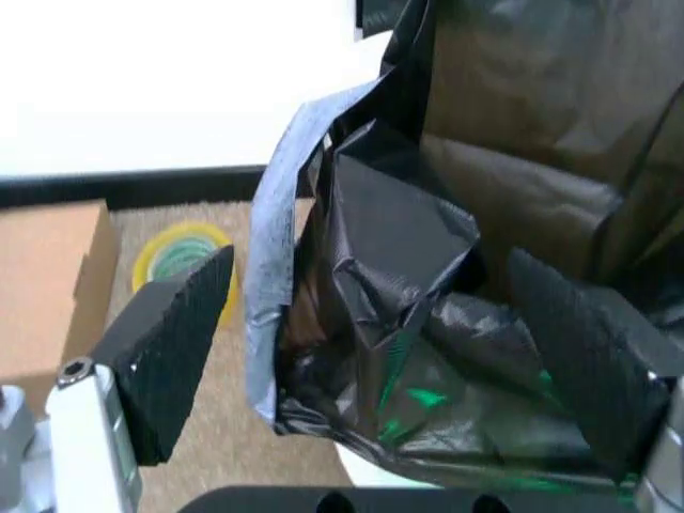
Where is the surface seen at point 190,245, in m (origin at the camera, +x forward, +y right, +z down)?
(0.464, -0.202, -0.014)

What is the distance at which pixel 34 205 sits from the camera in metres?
0.496

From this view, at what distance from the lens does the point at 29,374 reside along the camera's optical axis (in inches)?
13.11

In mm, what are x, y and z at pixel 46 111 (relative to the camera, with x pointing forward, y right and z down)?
(442, -381, -143)

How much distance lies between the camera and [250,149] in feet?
1.721

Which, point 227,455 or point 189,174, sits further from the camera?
point 189,174

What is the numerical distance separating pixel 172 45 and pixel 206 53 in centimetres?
4.0

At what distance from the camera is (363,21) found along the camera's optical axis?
0.423m

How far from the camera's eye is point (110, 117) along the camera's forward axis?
46.0 cm

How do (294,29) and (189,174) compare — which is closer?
(294,29)

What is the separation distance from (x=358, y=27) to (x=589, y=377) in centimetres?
43.0

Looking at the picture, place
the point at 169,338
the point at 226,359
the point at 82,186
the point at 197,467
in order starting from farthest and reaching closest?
the point at 82,186
the point at 226,359
the point at 197,467
the point at 169,338

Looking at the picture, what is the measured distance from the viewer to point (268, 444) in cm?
37.8

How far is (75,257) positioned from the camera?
408mm

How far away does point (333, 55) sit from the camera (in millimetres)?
468

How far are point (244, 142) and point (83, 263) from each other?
0.237 metres

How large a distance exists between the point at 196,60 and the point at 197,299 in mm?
420

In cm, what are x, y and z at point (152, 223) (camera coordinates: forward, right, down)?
(52.6, -28.8, -4.0)

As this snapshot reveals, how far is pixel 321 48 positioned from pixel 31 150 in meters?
0.408

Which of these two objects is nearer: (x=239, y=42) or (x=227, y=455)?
(x=227, y=455)

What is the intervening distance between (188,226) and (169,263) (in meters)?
0.045

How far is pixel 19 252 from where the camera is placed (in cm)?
40.0

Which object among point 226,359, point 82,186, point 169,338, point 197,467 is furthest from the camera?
point 82,186
